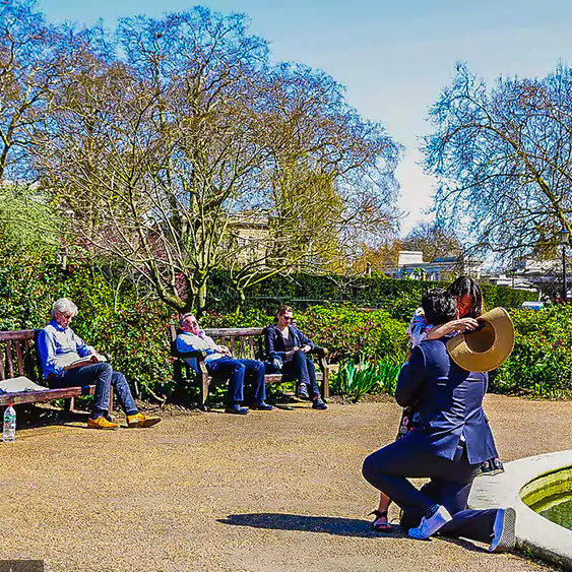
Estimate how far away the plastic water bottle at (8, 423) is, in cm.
754.7
